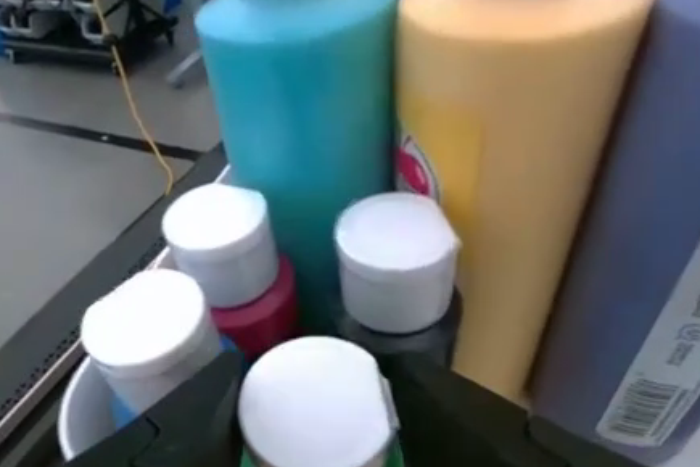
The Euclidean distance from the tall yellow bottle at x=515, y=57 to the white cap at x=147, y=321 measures 8.7 centimeters.
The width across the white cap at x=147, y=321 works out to 2.5 centimeters.
